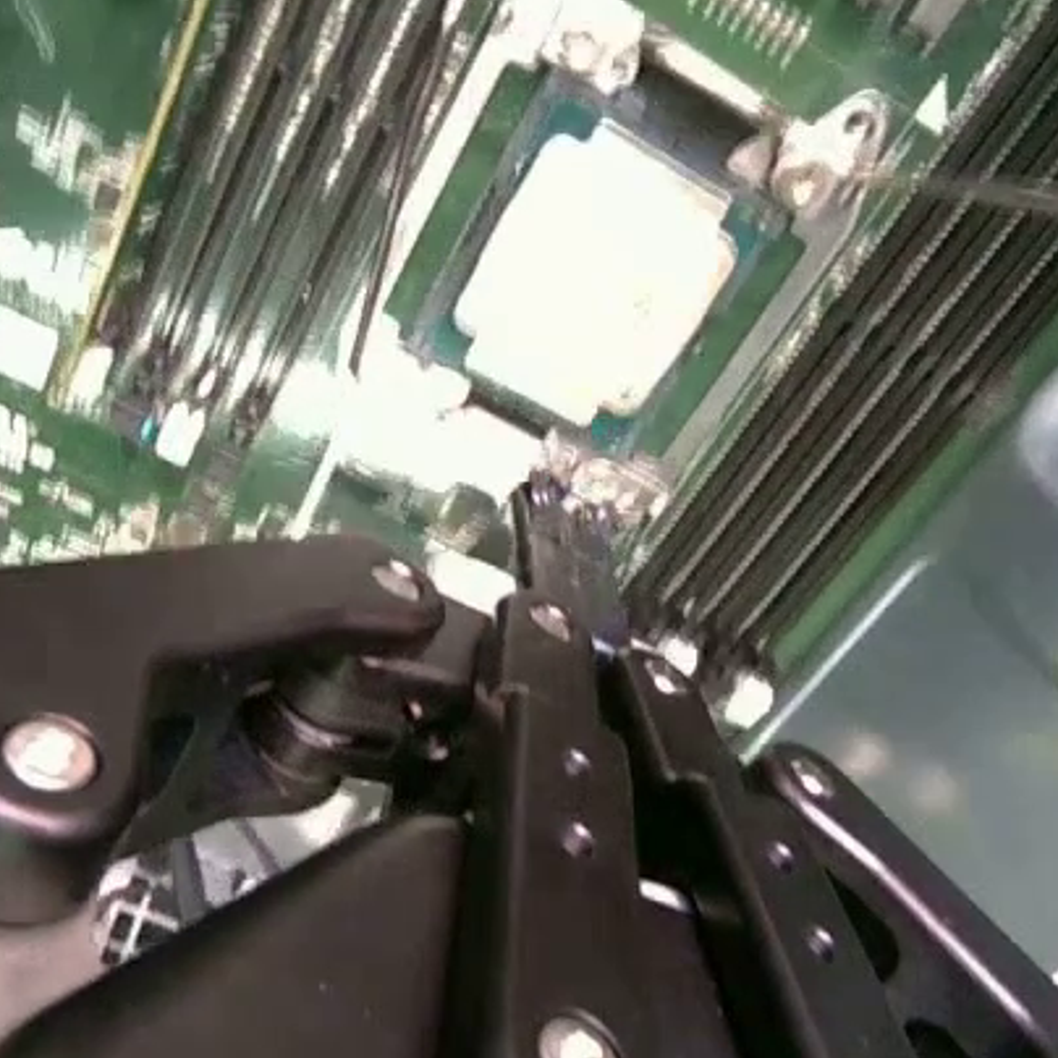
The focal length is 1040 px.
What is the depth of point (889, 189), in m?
0.191
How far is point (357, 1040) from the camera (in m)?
0.066
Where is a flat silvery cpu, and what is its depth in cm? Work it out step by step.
Position in the image: (595, 255)
Edges: (524, 397), (664, 163)
Size in pixels = sqrt((664 - 524)^2 + (397 - 163)^2) = 273 px
Physical size: about 4.9 cm
Depth = focal length * physical size / size in pixels = 1040 * 4.9 / 273 = 18.7 cm
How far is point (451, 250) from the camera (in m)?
0.197
